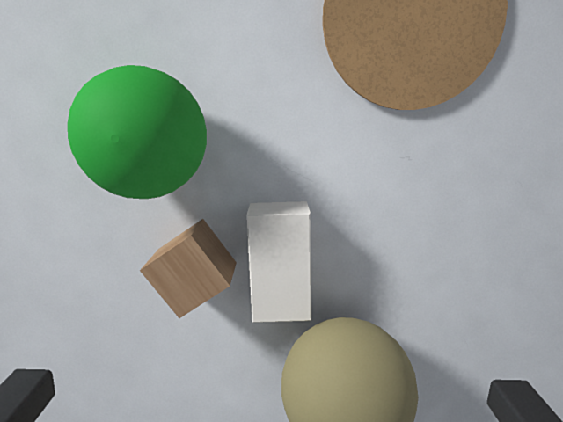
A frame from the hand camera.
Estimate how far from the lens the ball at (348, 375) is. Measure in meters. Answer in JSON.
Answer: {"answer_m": 0.172}
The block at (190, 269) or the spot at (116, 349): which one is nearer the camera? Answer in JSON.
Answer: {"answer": "block at (190, 269)"}
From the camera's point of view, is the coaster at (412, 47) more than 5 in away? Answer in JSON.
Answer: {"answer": true}
